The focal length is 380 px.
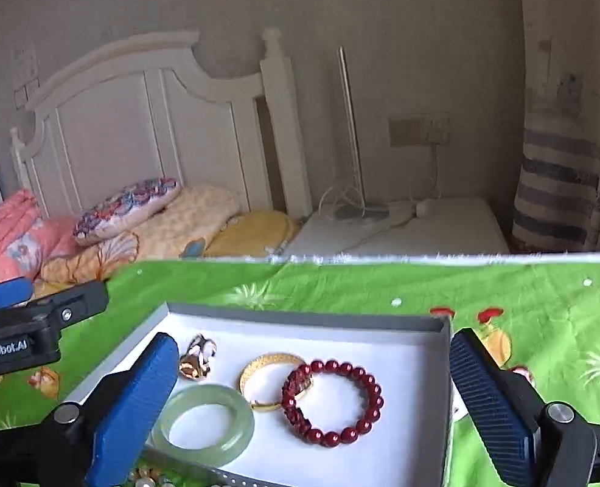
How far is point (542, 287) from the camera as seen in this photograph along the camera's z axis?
1.104ft

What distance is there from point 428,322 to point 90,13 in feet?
5.245

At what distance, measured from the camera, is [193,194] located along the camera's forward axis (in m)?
1.126

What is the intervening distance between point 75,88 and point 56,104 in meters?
0.160

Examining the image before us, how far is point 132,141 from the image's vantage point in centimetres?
124.8

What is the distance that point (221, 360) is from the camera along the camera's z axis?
33.1cm

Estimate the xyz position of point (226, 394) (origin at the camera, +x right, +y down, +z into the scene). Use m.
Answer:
(-0.058, 0.117, 0.271)

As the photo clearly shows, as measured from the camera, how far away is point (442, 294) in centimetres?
37.0

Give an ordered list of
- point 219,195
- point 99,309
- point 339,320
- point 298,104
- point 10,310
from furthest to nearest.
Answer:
point 219,195 → point 298,104 → point 339,320 → point 99,309 → point 10,310

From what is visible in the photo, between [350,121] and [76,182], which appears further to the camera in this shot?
[76,182]

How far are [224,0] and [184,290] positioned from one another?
96.7cm

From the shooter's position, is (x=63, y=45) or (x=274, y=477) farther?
(x=63, y=45)

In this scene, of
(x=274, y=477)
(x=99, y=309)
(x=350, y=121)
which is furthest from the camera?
(x=350, y=121)

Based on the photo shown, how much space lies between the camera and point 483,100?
896 millimetres

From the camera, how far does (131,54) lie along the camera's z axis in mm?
1100

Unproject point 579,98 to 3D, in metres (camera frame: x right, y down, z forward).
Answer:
(0.541, -0.283, 0.539)

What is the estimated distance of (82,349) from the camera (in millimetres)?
374

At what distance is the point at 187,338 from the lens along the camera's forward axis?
0.369 metres

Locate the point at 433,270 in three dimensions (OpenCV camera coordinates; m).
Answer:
(0.153, 0.032, 0.413)

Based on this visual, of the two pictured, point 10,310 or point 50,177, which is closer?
point 10,310

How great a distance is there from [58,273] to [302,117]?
887mm

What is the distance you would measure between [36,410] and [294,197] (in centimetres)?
94.9

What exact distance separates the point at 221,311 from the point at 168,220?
701 millimetres
